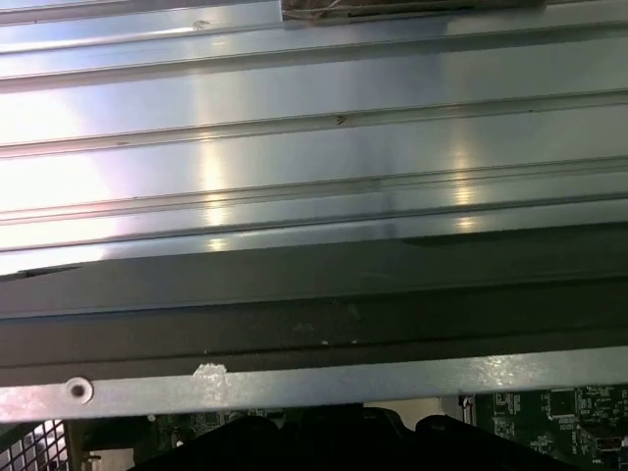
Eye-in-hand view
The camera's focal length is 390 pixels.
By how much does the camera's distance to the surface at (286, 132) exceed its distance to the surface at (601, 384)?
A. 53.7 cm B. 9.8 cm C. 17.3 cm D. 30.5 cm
C
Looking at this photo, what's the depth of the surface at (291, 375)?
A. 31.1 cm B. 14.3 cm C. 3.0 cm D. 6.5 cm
D
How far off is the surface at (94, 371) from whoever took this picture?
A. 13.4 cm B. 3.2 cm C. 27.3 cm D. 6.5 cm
D
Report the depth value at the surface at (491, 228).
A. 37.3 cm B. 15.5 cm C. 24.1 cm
C
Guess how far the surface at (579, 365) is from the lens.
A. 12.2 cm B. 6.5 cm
B
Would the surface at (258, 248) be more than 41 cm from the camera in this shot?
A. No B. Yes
A
